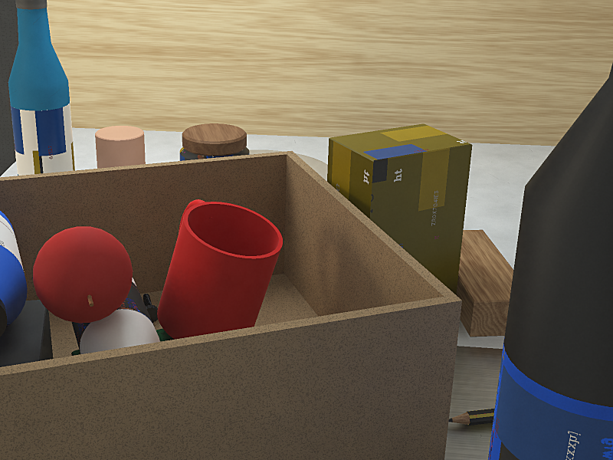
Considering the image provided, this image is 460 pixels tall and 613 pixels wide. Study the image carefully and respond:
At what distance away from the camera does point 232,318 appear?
0.641 metres

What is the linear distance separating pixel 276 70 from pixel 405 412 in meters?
0.733

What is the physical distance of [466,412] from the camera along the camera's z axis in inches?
24.82

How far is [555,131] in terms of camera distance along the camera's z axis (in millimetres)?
1231

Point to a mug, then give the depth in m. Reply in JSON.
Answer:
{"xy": [216, 275], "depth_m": 0.620}

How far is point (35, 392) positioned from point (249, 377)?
0.117 m

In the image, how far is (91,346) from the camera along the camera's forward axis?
0.580 m

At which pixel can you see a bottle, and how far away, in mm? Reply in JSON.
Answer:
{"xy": [39, 97], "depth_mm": 908}

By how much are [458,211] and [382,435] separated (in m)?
0.240

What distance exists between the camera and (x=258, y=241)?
2.223ft

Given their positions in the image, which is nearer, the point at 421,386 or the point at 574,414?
the point at 574,414

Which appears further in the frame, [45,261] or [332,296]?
[332,296]

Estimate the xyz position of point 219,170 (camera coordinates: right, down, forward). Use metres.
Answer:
(-0.075, -0.051, 0.774)

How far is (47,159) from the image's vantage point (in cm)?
93.5

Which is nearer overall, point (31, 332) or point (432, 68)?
point (31, 332)

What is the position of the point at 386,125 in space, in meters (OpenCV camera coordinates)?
(0.110, -0.144, 1.235)

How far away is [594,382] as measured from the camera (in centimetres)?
38.0

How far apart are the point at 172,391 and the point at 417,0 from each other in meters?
0.807

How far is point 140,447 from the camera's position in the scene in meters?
0.501
